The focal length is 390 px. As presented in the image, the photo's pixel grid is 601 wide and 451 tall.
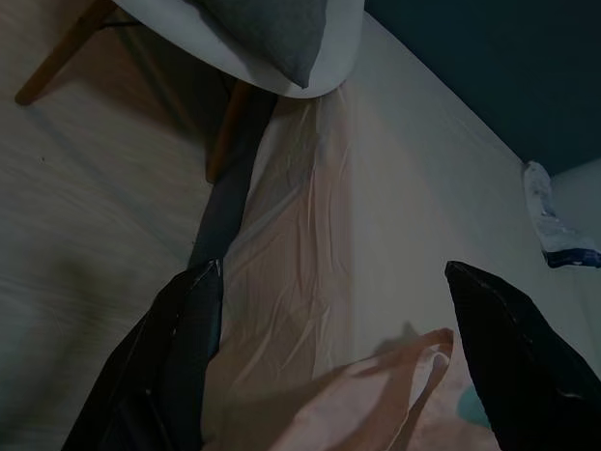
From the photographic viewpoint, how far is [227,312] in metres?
0.574

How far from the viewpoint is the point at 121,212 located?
2.547ft

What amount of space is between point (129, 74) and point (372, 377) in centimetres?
83.7

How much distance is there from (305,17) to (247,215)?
31.4 cm

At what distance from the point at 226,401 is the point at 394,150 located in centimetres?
45.1

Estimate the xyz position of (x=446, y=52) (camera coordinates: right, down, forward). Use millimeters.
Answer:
(342, -402, 887)

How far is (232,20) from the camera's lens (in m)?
0.458

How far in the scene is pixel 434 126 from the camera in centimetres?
81.2

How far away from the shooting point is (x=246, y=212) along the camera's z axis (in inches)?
25.94

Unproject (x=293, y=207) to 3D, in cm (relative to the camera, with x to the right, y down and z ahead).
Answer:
(-0.8, -2.7, 55.3)

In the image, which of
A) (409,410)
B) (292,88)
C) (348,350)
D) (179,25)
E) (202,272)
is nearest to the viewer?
(202,272)

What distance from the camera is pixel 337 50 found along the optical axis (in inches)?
23.77

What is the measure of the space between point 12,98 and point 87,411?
0.864 metres

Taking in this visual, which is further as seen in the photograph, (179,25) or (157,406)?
(179,25)

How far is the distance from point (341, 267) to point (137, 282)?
18.62 inches

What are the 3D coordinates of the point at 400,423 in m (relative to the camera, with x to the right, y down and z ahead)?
(0.088, 0.172, 0.337)

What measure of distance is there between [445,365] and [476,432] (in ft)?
0.196

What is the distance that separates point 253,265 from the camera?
56.2cm

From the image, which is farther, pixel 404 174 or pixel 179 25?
pixel 404 174

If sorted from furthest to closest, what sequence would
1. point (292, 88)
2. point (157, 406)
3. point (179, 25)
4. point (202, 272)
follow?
point (292, 88) > point (179, 25) > point (202, 272) > point (157, 406)

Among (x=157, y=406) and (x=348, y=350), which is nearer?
(x=157, y=406)

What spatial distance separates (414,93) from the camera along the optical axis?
2.657 ft

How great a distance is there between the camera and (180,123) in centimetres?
92.3
